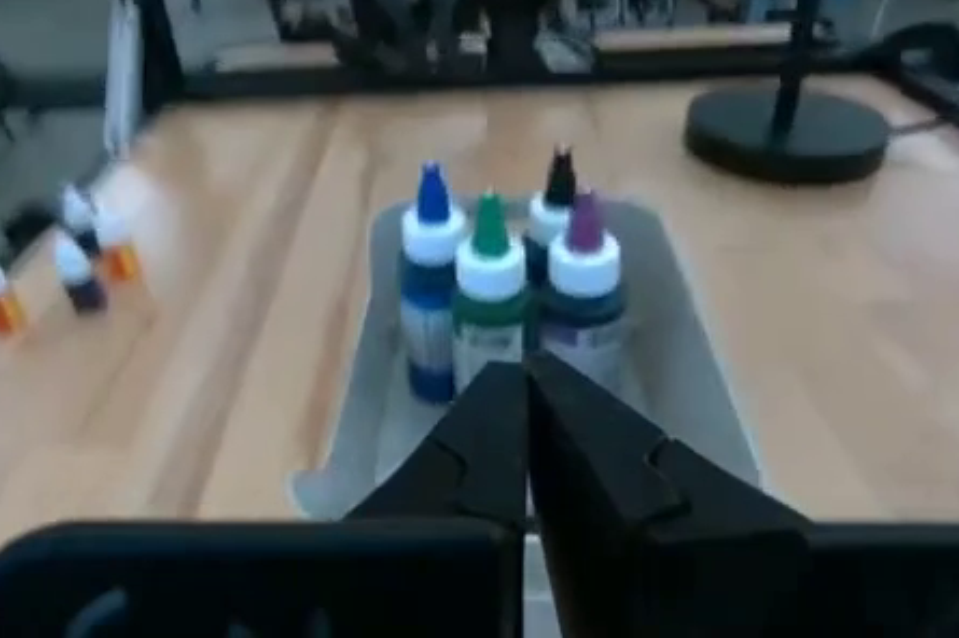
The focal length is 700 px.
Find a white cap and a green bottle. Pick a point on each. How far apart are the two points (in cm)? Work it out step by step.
White cap: pixel (585, 272), depth ~ 26.6 cm
Green bottle: pixel (492, 279), depth ~ 26.7 cm
Offset in the image plane ~ 3.5 cm
Depth offset = 26.7 - 26.6 = 0.1 cm
Total distance = sqrt(offset in the image plane**2 + depth offset**2) = sqrt(3.5**2 + 0.1**2) = 3.5 cm
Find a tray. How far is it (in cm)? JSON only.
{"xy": [675, 391], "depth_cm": 28.8}
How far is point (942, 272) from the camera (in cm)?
41.2
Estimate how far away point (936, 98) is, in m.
0.607
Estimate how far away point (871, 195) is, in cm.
49.2
